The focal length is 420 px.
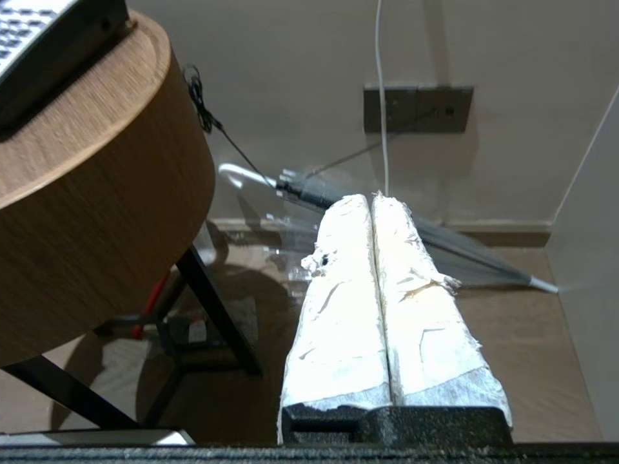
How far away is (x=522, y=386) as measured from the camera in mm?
738

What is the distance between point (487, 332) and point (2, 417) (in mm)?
961

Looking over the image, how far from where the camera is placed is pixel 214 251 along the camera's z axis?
39.84 inches

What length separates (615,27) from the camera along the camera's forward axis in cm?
54.7

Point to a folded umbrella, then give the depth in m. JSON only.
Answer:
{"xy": [434, 238], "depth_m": 0.809}

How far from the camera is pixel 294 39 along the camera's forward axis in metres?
0.620

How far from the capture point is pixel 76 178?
1.024 feet

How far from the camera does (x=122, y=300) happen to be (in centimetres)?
40.2

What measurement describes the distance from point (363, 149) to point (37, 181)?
56.5 centimetres

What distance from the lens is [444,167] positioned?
30.81 inches

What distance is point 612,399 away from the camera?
632mm

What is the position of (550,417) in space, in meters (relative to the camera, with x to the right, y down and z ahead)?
(0.425, 0.327, 0.699)

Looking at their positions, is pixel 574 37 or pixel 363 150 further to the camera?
pixel 363 150

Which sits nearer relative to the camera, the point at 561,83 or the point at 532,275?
the point at 561,83

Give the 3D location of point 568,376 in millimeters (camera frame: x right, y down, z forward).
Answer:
(479, 268, 734)

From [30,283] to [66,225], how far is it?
56mm

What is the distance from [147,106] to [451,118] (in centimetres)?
51.1

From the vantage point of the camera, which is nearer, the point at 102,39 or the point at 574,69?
the point at 102,39
